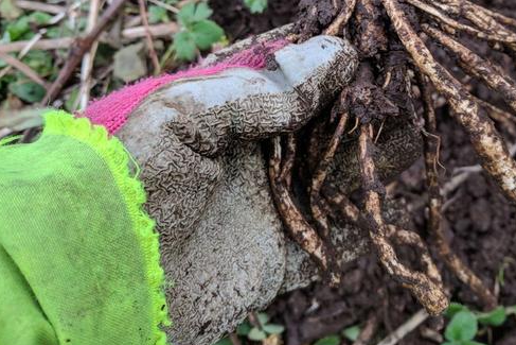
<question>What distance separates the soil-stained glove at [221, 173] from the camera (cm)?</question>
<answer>28.7</answer>
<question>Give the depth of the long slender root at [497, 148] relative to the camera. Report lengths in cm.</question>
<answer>29.3</answer>
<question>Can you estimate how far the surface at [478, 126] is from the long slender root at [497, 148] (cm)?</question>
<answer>1.0</answer>
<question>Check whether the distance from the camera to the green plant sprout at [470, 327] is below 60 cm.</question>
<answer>yes</answer>
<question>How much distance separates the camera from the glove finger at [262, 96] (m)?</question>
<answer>0.279</answer>
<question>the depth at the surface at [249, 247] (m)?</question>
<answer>0.300</answer>
